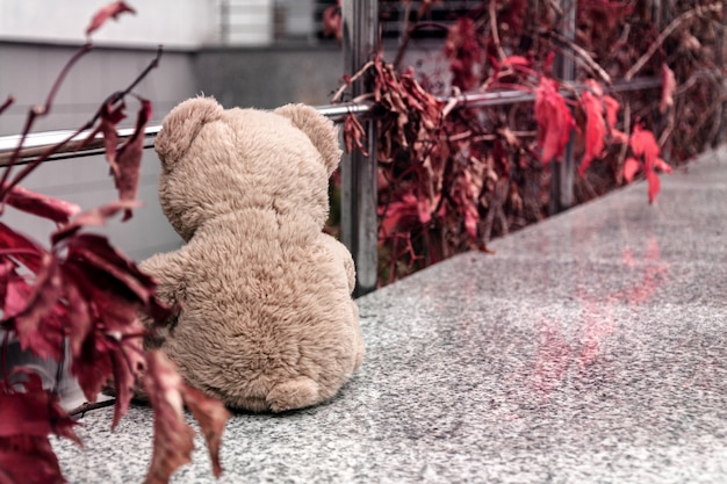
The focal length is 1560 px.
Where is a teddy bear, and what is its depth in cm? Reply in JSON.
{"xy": [253, 257], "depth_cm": 148.9}
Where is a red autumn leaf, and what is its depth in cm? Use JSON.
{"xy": [131, 158], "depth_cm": 118.1}
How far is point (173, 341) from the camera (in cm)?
148.7
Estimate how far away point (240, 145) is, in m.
1.516
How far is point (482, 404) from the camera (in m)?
1.533
